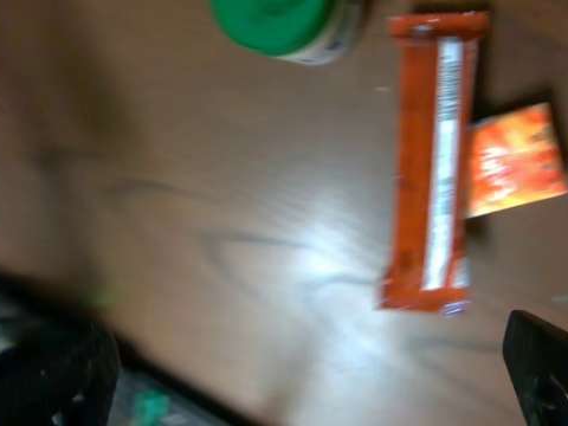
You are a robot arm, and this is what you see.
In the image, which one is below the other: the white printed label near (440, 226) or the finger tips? the finger tips
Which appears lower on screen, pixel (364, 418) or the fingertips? pixel (364, 418)
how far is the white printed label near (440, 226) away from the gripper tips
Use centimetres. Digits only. 14.9
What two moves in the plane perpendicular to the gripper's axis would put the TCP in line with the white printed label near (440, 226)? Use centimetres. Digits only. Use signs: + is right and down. (7.8, 2.7)
